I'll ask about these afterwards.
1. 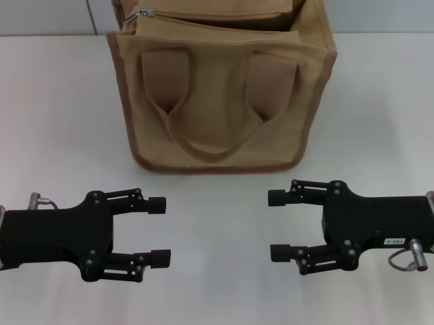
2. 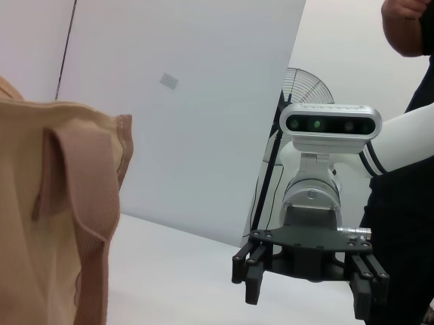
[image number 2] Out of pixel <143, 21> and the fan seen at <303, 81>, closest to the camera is pixel <143, 21>.
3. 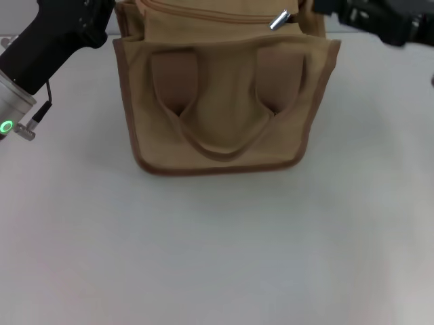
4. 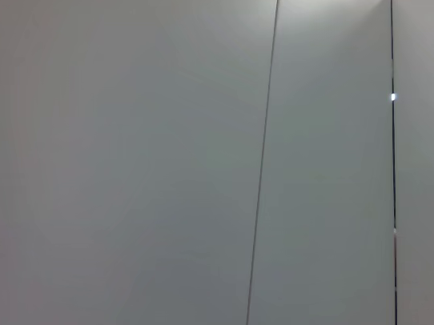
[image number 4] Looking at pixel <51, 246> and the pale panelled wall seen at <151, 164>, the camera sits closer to pixel <51, 246>.
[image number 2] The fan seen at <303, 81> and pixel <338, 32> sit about 26.5 centimetres from each other.
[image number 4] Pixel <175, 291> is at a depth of 52.3 centimetres.
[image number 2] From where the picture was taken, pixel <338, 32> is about 212.7 centimetres away.
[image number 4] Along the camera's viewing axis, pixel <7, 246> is 40.2 centimetres out.
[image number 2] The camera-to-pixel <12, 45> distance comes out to 73.7 centimetres.
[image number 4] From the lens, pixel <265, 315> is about 62.7 centimetres away.
